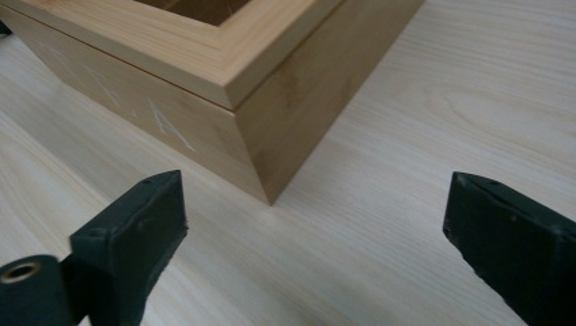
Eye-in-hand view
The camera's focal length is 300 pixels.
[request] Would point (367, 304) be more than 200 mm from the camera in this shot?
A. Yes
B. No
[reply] B
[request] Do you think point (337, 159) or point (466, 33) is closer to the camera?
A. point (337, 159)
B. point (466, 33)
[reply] A
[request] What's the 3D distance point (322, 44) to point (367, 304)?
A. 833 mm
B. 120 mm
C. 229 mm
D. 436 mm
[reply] B
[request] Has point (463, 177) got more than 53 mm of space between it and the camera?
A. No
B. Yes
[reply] B
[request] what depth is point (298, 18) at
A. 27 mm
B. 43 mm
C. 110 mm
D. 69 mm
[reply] C
